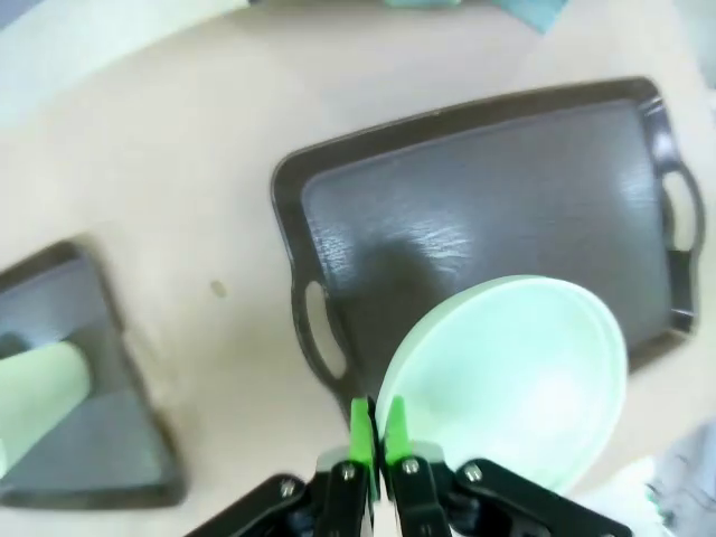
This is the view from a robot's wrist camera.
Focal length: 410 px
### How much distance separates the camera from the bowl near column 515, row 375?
6.0 inches

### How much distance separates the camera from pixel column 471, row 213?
12.9 inches

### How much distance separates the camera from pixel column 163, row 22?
11.4 inches

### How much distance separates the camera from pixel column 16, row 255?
11.5 inches

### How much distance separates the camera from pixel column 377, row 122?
13.0 inches

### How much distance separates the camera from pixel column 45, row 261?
11.7 inches

